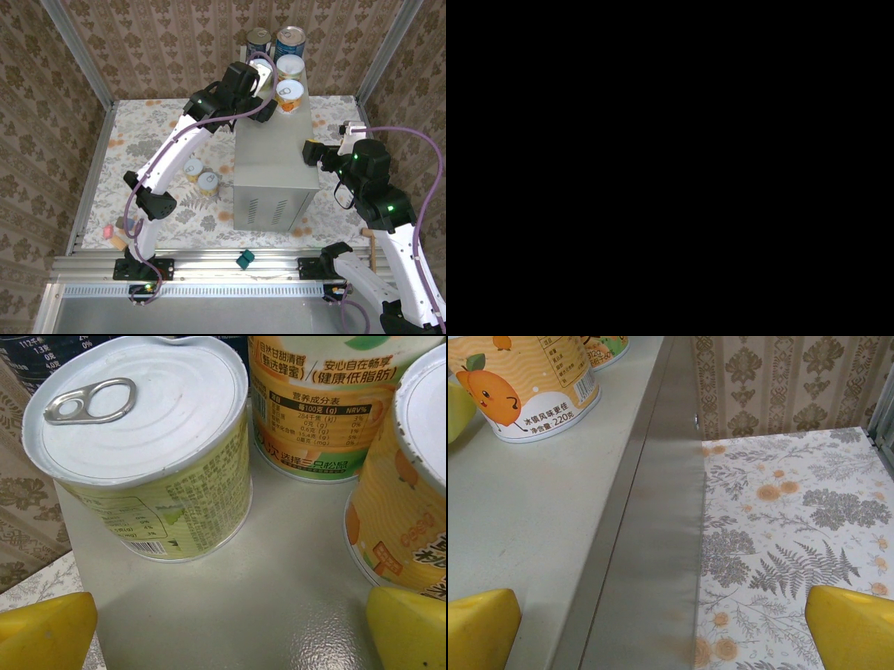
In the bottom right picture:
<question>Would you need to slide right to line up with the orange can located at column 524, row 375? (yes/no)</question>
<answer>No</answer>
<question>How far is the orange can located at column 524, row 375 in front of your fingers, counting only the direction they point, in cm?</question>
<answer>~8.3 cm</answer>
